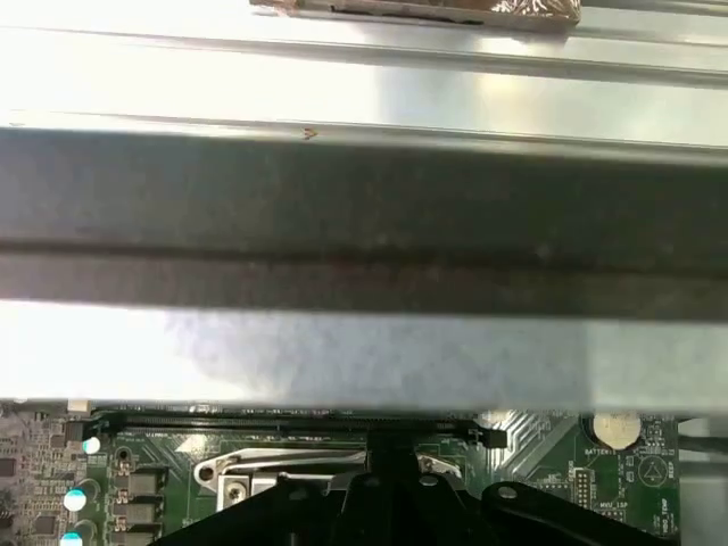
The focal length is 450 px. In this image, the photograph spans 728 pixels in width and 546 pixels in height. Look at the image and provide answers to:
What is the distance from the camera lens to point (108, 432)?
0.542ft

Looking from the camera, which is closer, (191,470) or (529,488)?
(529,488)

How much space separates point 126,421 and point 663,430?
0.695ft

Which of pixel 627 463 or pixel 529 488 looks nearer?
pixel 529 488

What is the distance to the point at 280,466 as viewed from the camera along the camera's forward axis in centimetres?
16.9

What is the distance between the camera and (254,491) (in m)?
0.164

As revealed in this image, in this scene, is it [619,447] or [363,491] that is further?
[619,447]

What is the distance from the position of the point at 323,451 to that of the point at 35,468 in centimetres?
10.9

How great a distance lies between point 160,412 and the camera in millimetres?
163

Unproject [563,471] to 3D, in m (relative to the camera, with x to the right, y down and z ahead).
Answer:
(0.081, 0.078, 0.180)

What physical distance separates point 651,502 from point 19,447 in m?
0.248

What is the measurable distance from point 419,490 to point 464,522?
0.063ft

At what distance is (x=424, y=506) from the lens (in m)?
0.097

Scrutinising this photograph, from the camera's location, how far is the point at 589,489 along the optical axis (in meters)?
0.180

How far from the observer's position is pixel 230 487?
166 millimetres

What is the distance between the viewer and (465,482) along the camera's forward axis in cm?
17.6

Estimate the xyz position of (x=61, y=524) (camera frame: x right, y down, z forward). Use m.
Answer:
(-0.112, 0.092, 0.167)
